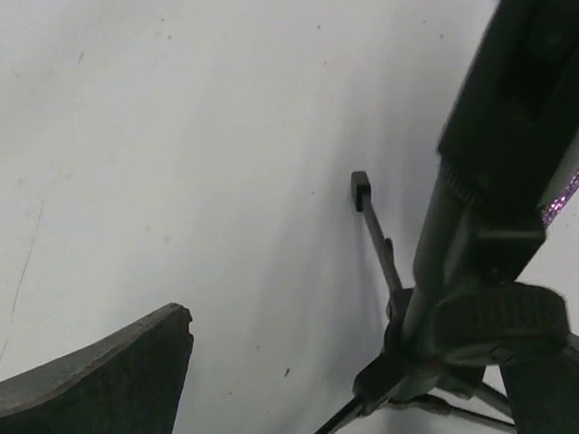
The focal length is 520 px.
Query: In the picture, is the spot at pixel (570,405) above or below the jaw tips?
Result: below
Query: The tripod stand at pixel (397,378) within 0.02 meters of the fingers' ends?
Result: no
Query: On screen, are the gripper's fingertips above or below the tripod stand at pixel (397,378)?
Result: above
